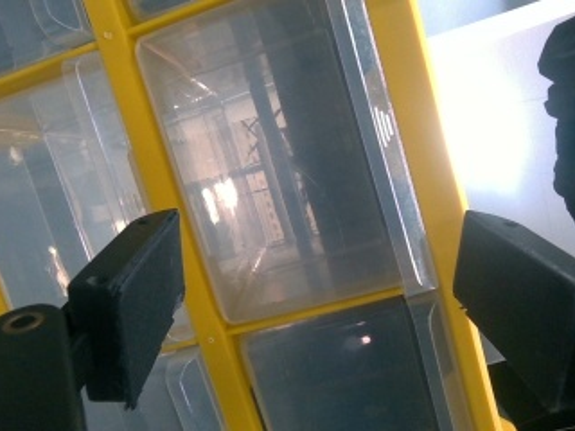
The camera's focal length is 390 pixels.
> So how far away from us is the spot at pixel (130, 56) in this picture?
14.4 centimeters
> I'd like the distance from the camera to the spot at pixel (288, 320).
15.4 centimeters
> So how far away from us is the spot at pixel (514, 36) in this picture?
157.2 centimeters
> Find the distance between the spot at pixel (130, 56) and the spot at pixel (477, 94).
176.8 centimeters
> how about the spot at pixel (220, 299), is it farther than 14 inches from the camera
nope
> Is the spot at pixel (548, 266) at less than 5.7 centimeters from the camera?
nope
